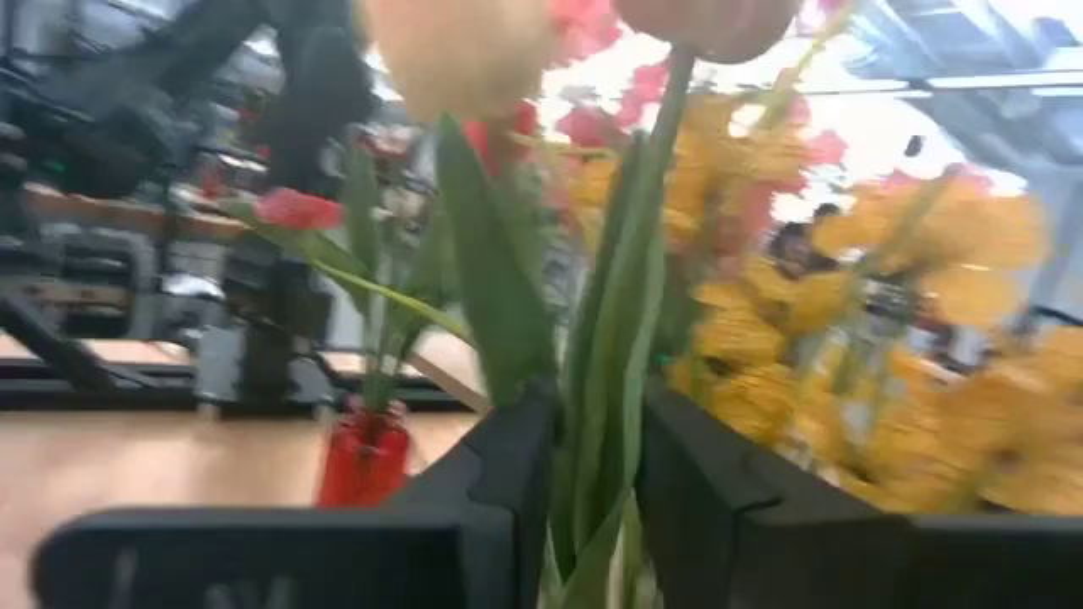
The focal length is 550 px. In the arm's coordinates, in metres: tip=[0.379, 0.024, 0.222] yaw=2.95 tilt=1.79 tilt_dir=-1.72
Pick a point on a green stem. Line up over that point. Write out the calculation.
Green stem: pixel (611, 406)
Going straight down, the gripper lands: below the picture
Offset right in the picture ~ 0.000 m
Offset up in the picture ~ -0.017 m (measured parallel to the ground, though from here the point appears above the landing spot)
Picture right, in the arm's axes = (cos(yaw), sin(yaw)) = (cos(2.95), sin(2.95)) = (-0.982, 0.190)
Picture up, in the arm's axes = (-sin(yaw), cos(yaw)) = (-0.190, -0.982)
Move = offset right * picture right + offset up * picture up = 0.000 * (-0.982, 0.190) + (-0.017) * (-0.190, -0.982) = (0.003, 0.017) m
Target = tip + move = (0.379, 0.024) + (0.003, 0.017) = (0.382, 0.041) m
Length of the move = sqrt(0.003**2 + 0.017**2) = 0.017 m
Already lined up (within 0.02 m)? 0.017 < 0.02, so yes
